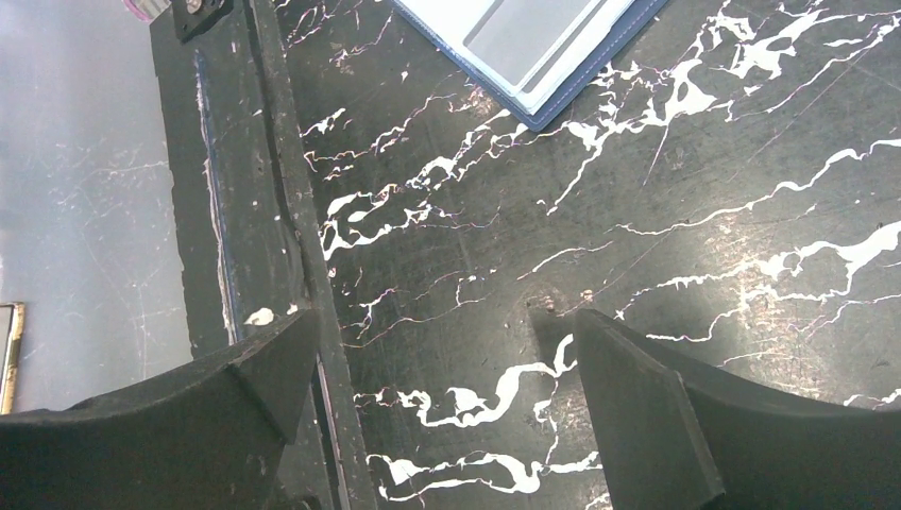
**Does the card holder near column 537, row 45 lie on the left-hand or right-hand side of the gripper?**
right

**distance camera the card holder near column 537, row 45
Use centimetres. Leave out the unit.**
24.9

